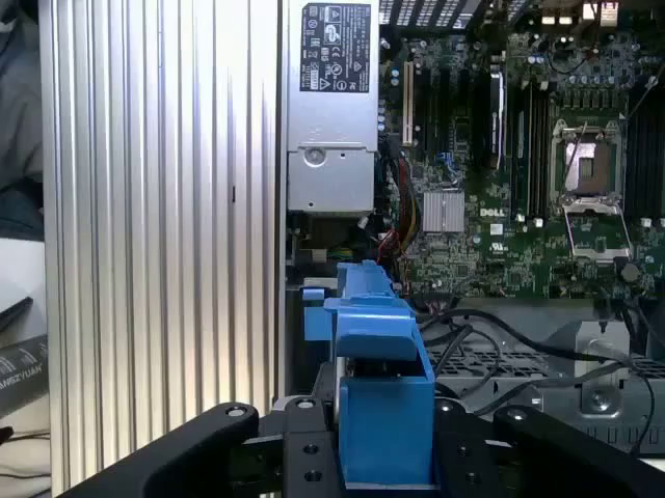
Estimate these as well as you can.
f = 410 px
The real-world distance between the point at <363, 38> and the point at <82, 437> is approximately 50 centimeters.
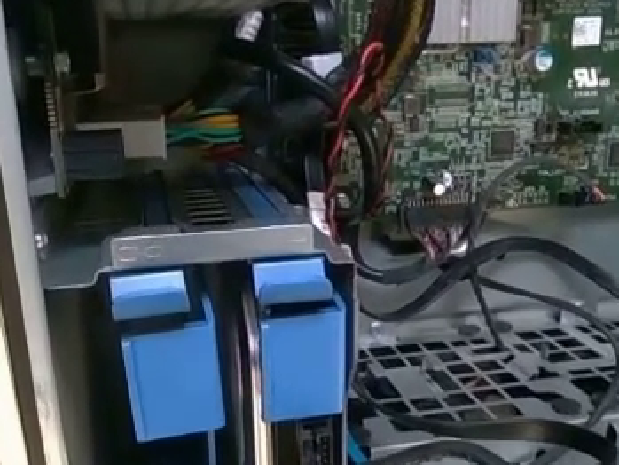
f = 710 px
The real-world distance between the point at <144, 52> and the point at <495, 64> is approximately 14 centimeters.
